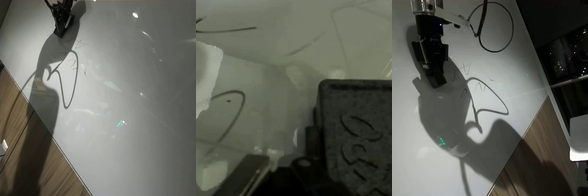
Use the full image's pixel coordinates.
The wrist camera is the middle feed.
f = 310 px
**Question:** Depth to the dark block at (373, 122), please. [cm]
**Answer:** 15.6cm.

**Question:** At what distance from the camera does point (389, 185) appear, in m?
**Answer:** 0.133m.

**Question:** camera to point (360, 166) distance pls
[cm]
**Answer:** 13.9cm.

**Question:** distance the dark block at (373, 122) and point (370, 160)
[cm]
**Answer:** 2.3cm.

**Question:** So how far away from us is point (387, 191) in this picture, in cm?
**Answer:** 13.1cm.

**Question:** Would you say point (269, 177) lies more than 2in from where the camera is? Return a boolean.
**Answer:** True

